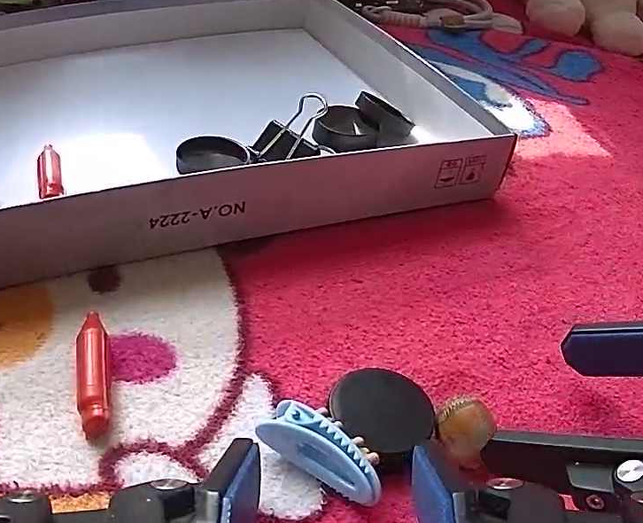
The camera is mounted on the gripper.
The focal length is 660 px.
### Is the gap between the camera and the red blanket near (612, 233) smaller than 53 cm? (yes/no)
yes

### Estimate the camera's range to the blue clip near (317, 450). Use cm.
17.4

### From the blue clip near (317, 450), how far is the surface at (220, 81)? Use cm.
25.6

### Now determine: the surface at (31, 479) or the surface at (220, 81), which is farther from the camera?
surface at (220, 81)

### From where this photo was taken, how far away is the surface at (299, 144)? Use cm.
29.2

